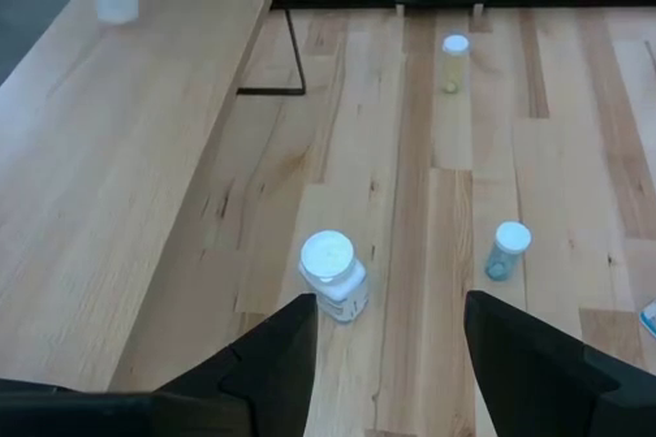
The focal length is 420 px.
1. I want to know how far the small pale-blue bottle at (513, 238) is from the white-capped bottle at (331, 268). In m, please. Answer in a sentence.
Measured in 3D, the distance from the small pale-blue bottle at (513, 238) to the white-capped bottle at (331, 268) is 0.144 meters.
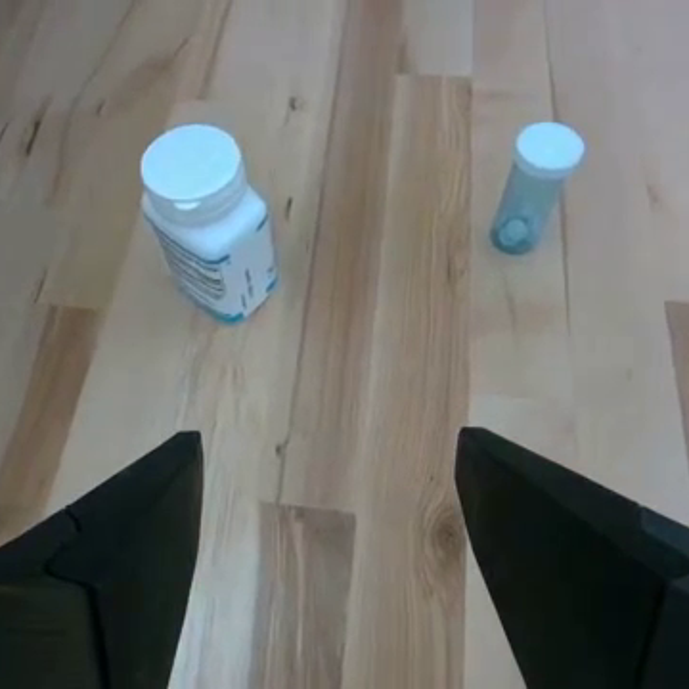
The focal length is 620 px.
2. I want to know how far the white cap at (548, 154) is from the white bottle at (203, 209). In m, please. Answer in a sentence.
Measured in 3D, the distance from the white cap at (548, 154) to the white bottle at (203, 209) is 0.142 meters.
